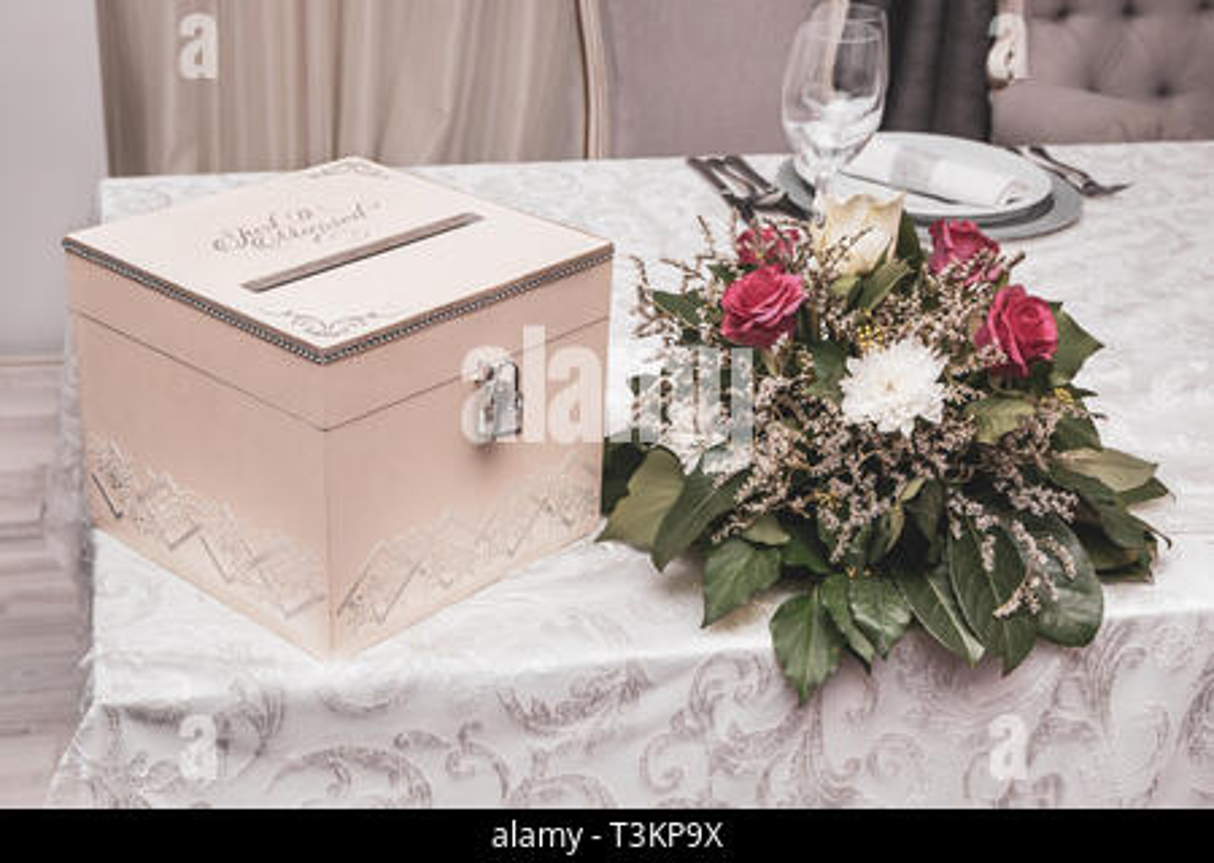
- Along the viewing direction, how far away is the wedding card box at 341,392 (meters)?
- 1.371 m
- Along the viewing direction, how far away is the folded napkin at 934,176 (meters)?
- 2.071 m
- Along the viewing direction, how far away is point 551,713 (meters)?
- 1.479 m
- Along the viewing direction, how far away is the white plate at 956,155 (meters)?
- 2.190 m
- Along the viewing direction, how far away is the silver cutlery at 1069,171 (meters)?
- 2.208 m
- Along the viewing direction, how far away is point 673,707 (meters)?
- 1.494 m
